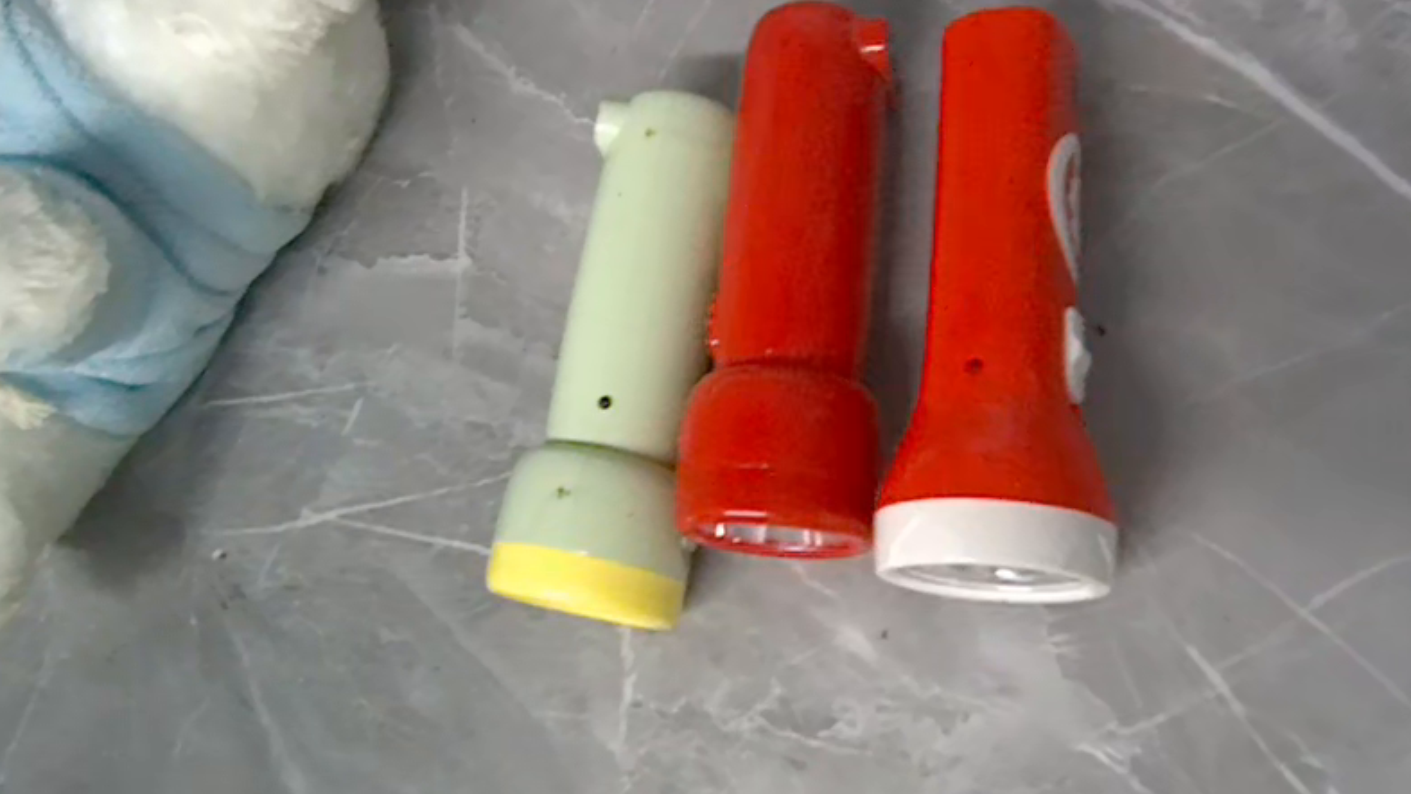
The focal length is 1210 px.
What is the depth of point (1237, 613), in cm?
24.4
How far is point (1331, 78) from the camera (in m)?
0.264
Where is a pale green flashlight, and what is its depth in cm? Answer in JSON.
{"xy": [582, 538], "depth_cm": 26.6}
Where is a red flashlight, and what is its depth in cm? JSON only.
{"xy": [774, 478], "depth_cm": 25.2}
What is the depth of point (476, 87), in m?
0.374
